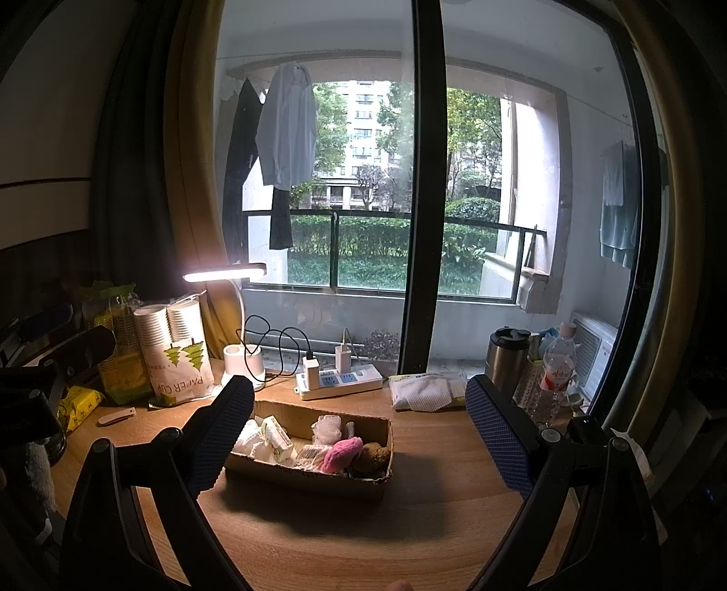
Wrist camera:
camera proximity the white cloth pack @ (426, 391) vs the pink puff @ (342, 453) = the pink puff
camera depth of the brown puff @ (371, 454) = 13.9 inches
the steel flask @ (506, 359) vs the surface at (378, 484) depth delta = 7.4 inches
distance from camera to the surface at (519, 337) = 19.3 inches
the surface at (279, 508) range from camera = 11.9 inches
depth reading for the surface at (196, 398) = 20.0 inches
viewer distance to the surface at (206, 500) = 11.2 inches
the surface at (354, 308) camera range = 30.5 inches
